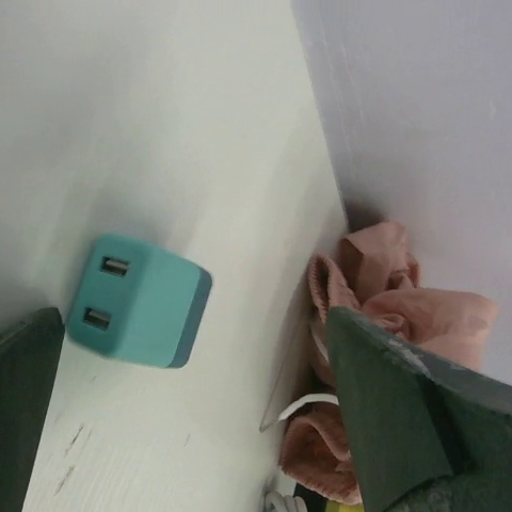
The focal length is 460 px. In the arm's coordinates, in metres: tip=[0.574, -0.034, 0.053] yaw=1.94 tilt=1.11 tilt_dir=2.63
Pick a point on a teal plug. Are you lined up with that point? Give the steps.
Teal plug: pixel (139, 304)
Going straight down, the gripper lands at: (162, 307)
Gap right in the image ≈ -0.010 m
Gap up in the image ≈ 0.004 m
Image right, in the arm's axes = (cos(yaw), sin(yaw)) = (cos(1.94), sin(1.94)) = (-0.361, 0.933)
Image up, in the arm's axes = (-sin(yaw), cos(yaw)) = (-0.933, -0.361)
Move = gap right × image right + gap up × image up = -0.010 × (-0.361, 0.933) + 0.004 × (-0.933, -0.361) = (0.000, -0.011) m
Target = tip + move = (0.574, -0.034) + (0.000, -0.011) = (0.574, -0.045) m
Length of the move = √(0.000² + (-0.011)²) = 0.011 m
Lined up (within 0.02 m)? 0.011 < 0.02, so yes
